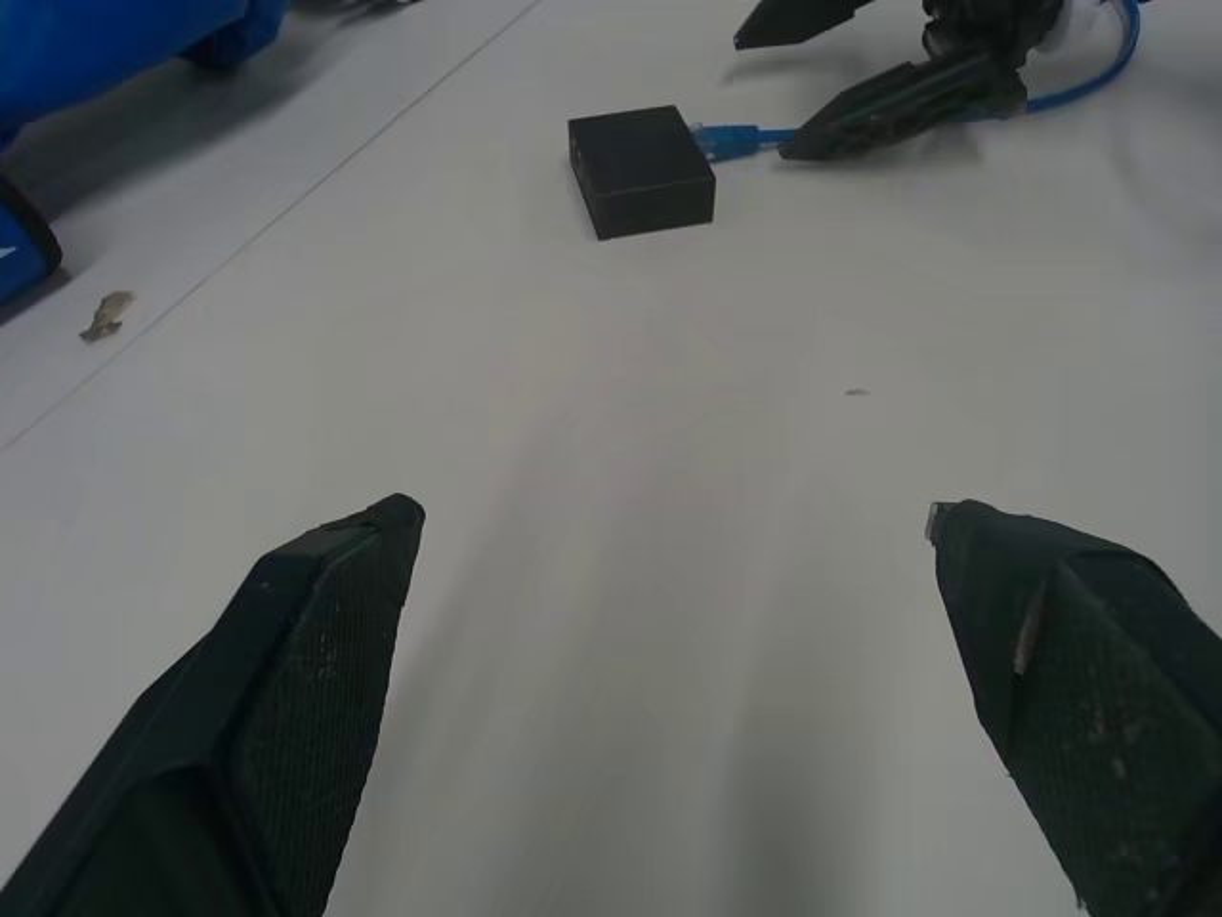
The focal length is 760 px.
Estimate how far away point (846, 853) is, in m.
0.141
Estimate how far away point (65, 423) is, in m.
0.231
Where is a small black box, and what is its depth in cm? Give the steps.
Pixel: (642, 172)
Opposite edges: (580, 181), (704, 160)
Apparent span = sqrt((704 - 580)**2 + (181 - 160)**2) = 126 px
True span ~ 4.4 cm
Depth = focal length * true span / apparent span = 760 * 4.4 / 126 = 26.5 cm
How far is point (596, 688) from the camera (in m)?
0.162
